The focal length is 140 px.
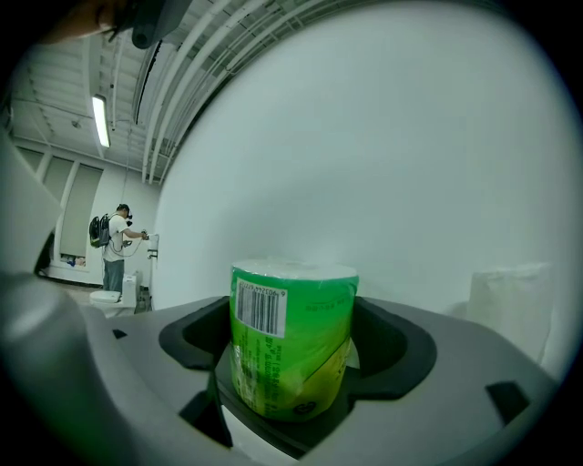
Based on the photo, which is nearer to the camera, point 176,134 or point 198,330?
point 198,330

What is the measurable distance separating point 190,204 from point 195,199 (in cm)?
5.5

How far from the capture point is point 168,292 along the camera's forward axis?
0.61 meters

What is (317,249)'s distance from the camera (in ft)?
0.46

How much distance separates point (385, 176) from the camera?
0.357 ft

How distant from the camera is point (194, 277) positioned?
13.01 inches

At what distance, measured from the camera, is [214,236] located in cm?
27.7

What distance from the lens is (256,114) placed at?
270mm

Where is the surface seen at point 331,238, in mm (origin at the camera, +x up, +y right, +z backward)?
(-9, 40, -133)

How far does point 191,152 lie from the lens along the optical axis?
2.226ft

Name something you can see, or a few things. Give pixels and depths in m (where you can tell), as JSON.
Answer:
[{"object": "person", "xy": [114, 247]}, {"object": "roll", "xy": [291, 341], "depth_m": 0.054}]

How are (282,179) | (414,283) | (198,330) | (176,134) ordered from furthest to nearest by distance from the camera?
1. (176,134)
2. (282,179)
3. (414,283)
4. (198,330)

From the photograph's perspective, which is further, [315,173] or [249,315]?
[315,173]

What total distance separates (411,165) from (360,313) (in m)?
0.13

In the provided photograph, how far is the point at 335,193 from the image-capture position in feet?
0.45

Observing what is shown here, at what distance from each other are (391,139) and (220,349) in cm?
21.7

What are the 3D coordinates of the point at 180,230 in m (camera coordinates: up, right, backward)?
(-0.002, -0.453, -0.484)
